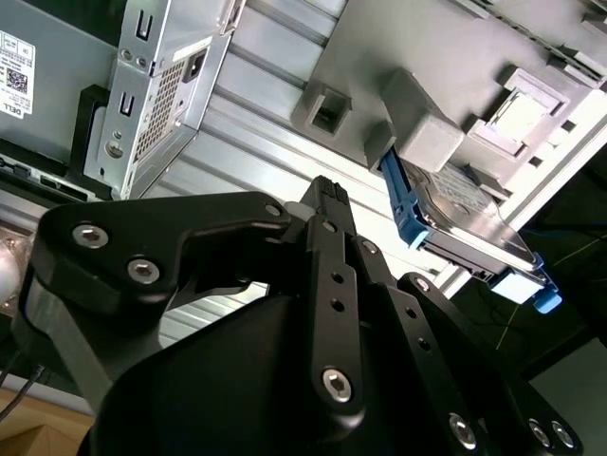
[request] Where along the depth axis is point <581, 403>, counting from the camera (centimetres)? Number only.
[reply] 152.1
[request] Find the distance between point <491, 173> and the camera. Answer in centimetres. Number only.
[reply] 36.1
[request] What is the distance between the camera and point <224, 290> (centimetres)? Number only.
[reply] 10.7
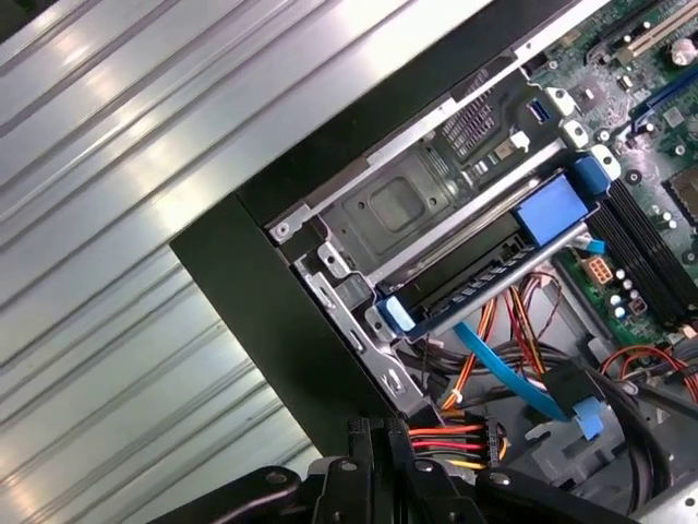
[request] Where along the depth axis is point <79, 162>, counting from the camera (centimetres)? Number only.
[reply] 35.4
[request] Find the distance between point <512, 311> and the camera. Answer in centimetres. Number only.
[reply] 29.3
[request] What is the distance between the camera and point <284, 505> (centimetres)? Number only.
[reply] 9.8
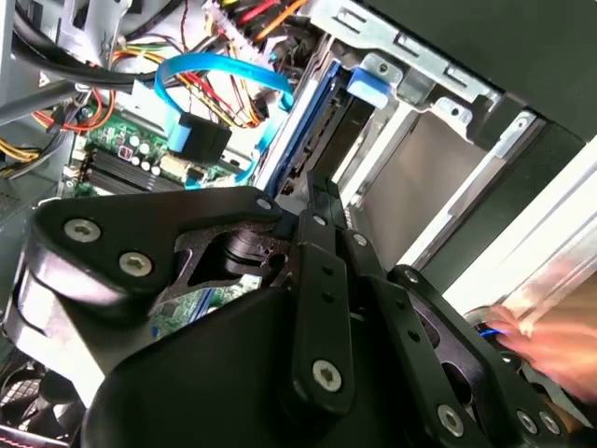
[request] Where along the depth axis is point <527, 327>, counting from the camera (centimetres)? Number only.
[reply] 37.1
[request] Find the distance between point <590, 107> and the camera. Answer in centimetres. Number only.
[reply] 13.6
[request] What is the distance between the camera and point <194, 78> (centimetres)? Number only.
[reply] 23.3
